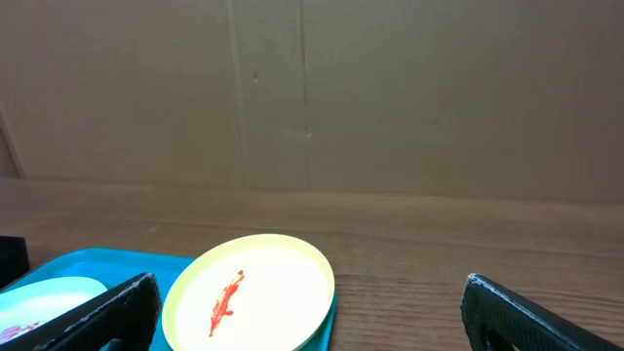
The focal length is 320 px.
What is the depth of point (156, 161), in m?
0.733
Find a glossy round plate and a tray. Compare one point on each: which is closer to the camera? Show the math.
Glossy round plate: pixel (248, 302), depth ≈ 36.7 cm
Tray: pixel (107, 264), depth ≈ 46.6 cm
Depths: 36.7 < 46.6
Closer: glossy round plate
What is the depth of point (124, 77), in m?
0.678
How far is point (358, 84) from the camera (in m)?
0.571
